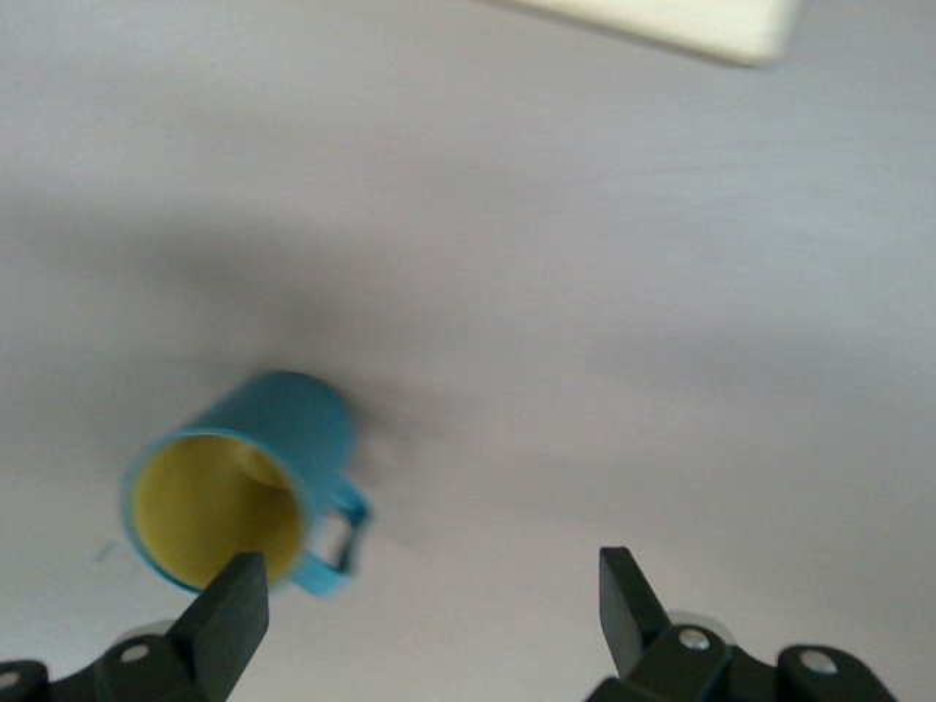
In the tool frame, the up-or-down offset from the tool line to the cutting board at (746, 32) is 0.203 metres up.
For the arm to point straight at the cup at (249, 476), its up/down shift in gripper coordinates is 0.028 metres down.
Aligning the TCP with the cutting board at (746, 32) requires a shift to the right.
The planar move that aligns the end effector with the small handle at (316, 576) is 0.071 metres left and 0.076 metres down.
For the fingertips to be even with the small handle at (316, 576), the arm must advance 0.131 metres.
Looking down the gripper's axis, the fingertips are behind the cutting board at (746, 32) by 0.134 metres.
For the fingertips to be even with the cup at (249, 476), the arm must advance 0.155 metres.
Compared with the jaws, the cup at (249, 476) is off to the left.
